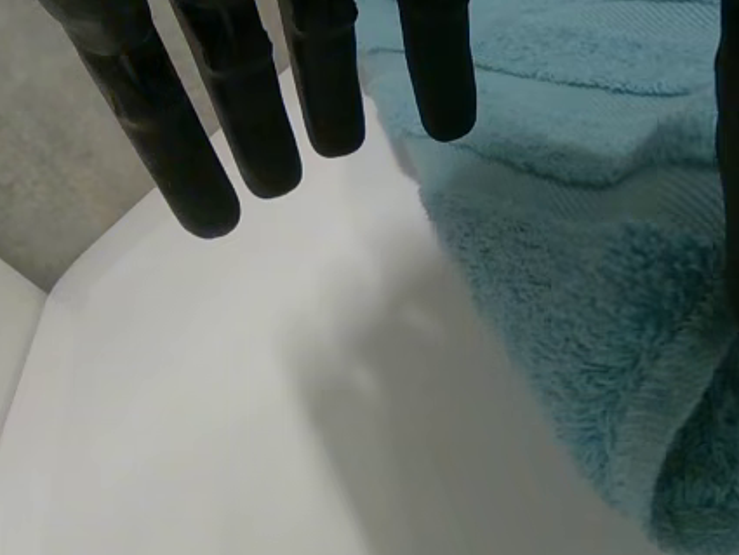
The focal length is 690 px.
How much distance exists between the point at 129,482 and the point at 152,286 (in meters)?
0.178

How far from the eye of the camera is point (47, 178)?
0.616 meters

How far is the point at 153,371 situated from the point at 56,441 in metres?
0.068

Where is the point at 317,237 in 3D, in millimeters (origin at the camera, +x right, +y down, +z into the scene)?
(-22, -17, 302)

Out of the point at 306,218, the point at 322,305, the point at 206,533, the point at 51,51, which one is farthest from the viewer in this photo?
the point at 51,51

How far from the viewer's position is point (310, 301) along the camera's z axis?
263 mm

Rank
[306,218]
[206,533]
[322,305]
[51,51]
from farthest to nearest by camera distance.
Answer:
[51,51] → [306,218] → [322,305] → [206,533]

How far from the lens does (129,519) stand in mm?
238

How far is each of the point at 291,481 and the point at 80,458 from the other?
0.152 metres

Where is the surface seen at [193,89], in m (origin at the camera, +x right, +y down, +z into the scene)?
(-0.151, -0.163, 0.618)

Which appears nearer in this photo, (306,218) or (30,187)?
(306,218)

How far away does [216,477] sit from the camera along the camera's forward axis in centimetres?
21.9

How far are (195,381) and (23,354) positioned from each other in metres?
0.288

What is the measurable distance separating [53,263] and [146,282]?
0.257m

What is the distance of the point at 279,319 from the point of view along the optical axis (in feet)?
0.883

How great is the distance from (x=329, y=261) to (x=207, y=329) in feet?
0.232

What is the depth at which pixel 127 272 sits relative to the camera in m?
0.478

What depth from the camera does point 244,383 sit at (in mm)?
250

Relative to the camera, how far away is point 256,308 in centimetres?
29.0

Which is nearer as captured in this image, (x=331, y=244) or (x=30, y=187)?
(x=331, y=244)

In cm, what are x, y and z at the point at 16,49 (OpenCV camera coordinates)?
(-27.8, -18.0, 57.8)

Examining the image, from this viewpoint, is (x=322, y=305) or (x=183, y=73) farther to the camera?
(x=183, y=73)

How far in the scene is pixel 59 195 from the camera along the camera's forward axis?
2.044 feet
